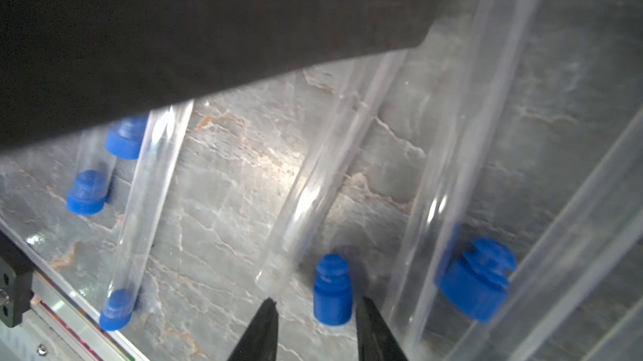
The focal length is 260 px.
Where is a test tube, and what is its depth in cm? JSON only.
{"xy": [370, 75], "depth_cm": 8.4}
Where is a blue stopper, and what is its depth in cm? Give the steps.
Location: (332, 286)
Endpoints: (313, 289), (351, 289)
Apparent span = 351 - 313 = 38 px
Physical span ≈ 1.4 cm
Depth = focal length * physical span / apparent span = 260 * 1.4 / 38 = 9.6 cm
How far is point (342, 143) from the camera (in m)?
0.09
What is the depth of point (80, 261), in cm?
16.6
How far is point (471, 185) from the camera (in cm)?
8.1
